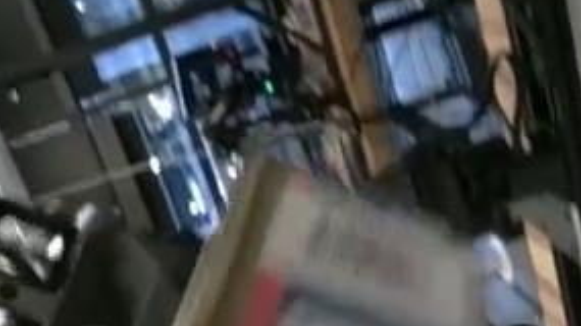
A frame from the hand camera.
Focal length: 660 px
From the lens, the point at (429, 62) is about 114 in away.
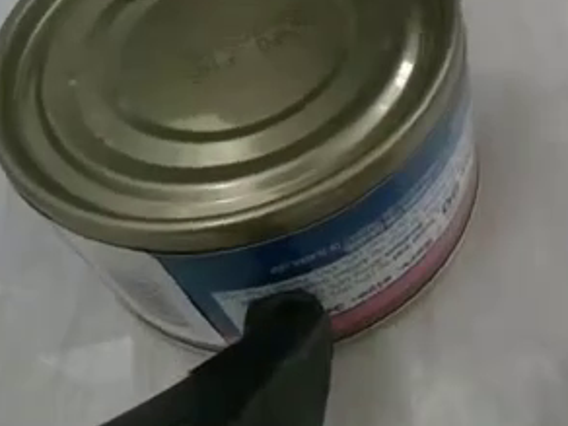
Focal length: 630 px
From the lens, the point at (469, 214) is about 5 in away.
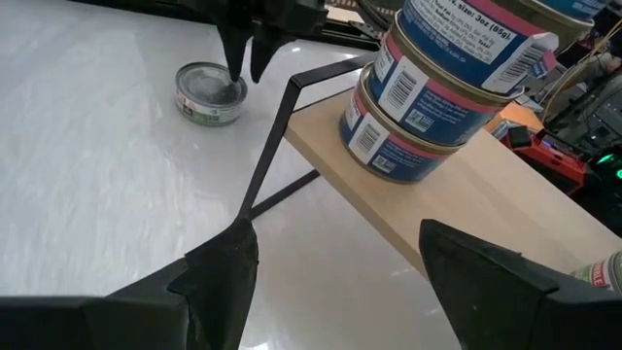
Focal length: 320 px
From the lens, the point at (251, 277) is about 4 in away.
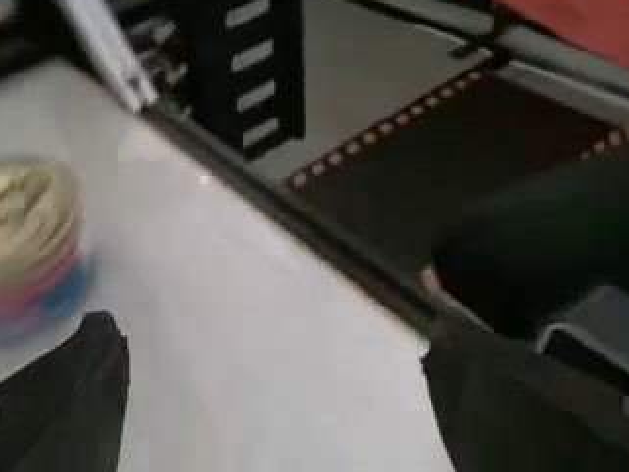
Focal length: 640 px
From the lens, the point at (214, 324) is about 11 in away.
